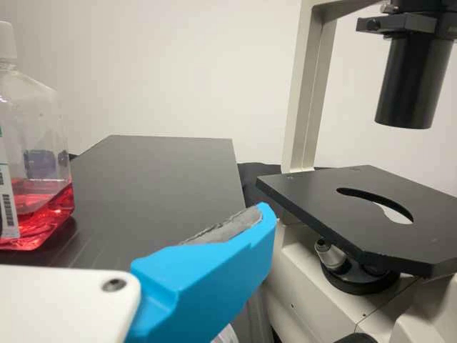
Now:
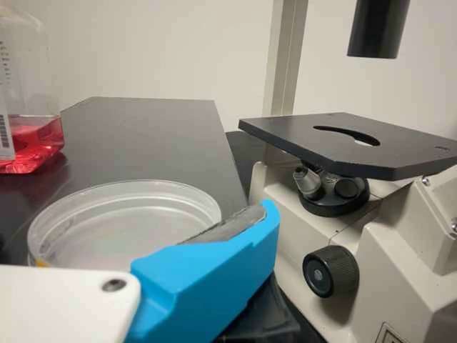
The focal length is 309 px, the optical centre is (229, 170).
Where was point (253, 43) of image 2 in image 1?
[273, 76]
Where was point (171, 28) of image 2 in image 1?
[191, 62]
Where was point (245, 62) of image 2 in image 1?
[264, 94]
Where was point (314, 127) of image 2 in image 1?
[338, 190]
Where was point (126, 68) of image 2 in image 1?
[147, 100]
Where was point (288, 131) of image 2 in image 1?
[309, 195]
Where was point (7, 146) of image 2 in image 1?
[12, 224]
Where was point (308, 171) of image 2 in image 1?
[332, 246]
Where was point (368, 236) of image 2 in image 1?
[400, 332]
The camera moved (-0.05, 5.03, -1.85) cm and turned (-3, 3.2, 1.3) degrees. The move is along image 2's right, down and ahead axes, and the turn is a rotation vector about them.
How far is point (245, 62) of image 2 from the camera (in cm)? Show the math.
Same point in image 1: (264, 94)
Lens distortion: small
Without the rotation = (264, 94) rotated by (3, -3.2, -1.3) degrees = (245, 76)
Disparity in y = 76 - 62 = 14 px
Pixels from centre = 76 - 170 = -94 px
Depth = (focal length × move down - pixels from centre × move ahead) / disparity = (309 × 5.03 - (-94) × (-1.85)) / 14 = (1554.27 - 173.9) / 14 = 1380.37 / 14 = 98.6 cm
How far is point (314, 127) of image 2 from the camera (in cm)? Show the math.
Same point in image 1: (338, 190)
Lens distortion: small
Without the rotation = (338, 190) rotated by (3, -3.2, -1.3) degrees = (319, 171)
Disparity in y = 171 - 127 = 44 px
Pixels from centre = 171 - 170 = 1 px
Depth = (focal length × move down - pixels from centre × move ahead) / disparity = (309 × 5.03 - 1 × (-1.85)) / 44 = (1554.27 - (-1.85)) / 44 = 1556.12 / 44 = 35.4 cm
